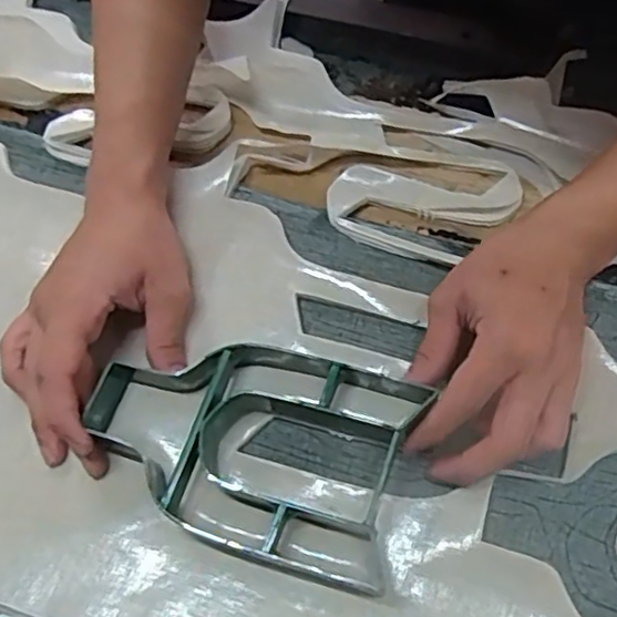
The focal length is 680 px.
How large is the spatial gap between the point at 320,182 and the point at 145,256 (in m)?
0.141

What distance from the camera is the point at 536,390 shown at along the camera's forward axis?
1.093 ft

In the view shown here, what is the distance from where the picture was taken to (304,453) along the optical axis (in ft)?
1.265

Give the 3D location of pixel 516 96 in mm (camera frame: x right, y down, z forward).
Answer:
(143, -144, 454)

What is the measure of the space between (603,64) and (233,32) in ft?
0.869

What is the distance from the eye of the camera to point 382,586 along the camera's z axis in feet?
1.116

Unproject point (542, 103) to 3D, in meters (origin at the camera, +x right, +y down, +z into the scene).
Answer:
(0.158, -0.138, 0.445)

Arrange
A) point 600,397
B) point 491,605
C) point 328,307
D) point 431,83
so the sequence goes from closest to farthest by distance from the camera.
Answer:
point 491,605 → point 600,397 → point 328,307 → point 431,83

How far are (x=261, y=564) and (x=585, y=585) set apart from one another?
6.56 inches

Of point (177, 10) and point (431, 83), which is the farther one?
point (431, 83)

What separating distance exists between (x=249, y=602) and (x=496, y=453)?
0.146 meters

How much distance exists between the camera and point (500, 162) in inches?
18.25

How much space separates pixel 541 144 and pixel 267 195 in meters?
0.191

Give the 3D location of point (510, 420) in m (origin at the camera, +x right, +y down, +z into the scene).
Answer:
(0.102, 0.056, 0.333)

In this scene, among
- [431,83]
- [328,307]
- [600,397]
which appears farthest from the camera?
[431,83]

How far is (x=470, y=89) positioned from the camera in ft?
1.564

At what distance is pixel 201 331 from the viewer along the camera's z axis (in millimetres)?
424

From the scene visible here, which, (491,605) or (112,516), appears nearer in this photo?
(491,605)

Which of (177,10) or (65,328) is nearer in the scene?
(65,328)

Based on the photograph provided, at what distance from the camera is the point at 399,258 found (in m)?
0.435

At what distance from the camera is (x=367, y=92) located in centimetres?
51.4

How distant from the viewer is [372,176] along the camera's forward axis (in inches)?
18.26

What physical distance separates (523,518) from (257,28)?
390mm
